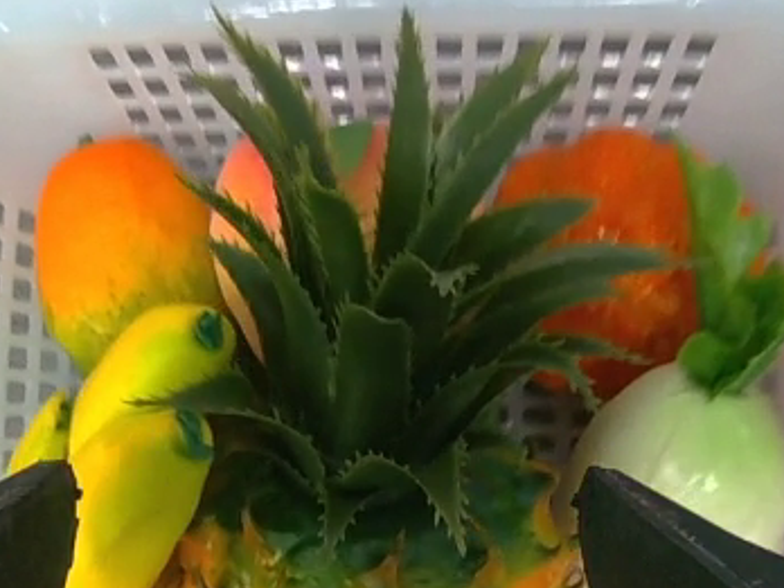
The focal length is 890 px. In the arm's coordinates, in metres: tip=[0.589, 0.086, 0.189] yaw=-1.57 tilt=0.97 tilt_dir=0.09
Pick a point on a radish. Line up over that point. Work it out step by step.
Radish: at (692, 429)
Where the gripper would land: (341, 480)
Gap right in the picture ≈ 0.079 m
Gap up in the picture ≈ 0.012 m
Picture right, in the arm's axes = (cos(yaw), sin(yaw)) = (cos(-1.57), sin(-1.57)) = (0.001, -1.000)
Picture up, in the arm's axes = (-sin(yaw), cos(yaw)) = (1.000, 0.001)
Move = gap right × picture right + gap up × picture up = 0.079 × (0.001, -1.000) + 0.012 × (1.000, 0.001) = (0.012, -0.079) m
Target = tip + move = (0.589, 0.086) + (0.012, -0.079) = (0.601, 0.007) m
Distance to move = √(0.012² + (-0.079)²) = 0.080 m
Lined up already (within 0.02 m)? 0.080 ≥ 0.02, so no
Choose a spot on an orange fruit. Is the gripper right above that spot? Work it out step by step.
Orange fruit: at (122, 248)
Where the gripper would land: (341, 480)
Gap right in the picture ≈ -0.071 m
Gap up in the picture ≈ 0.063 m
Picture right, in the arm's axes = (cos(yaw), sin(yaw)) = (cos(-1.57), sin(-1.57)) = (0.001, -1.000)
Picture up, in the arm's axes = (-sin(yaw), cos(yaw)) = (1.000, 0.001)
Move = gap right × picture right + gap up × picture up = -0.071 × (0.001, -1.000) + 0.063 × (1.000, 0.001) = (0.063, 0.071) m
Target = tip + move = (0.589, 0.086) + (0.063, 0.071) = (0.652, 0.157) m
Distance to move = √(0.063² + 0.071²) = 0.095 m
Lined up (within 0.02 m)? 0.095 ≥ 0.02, so no
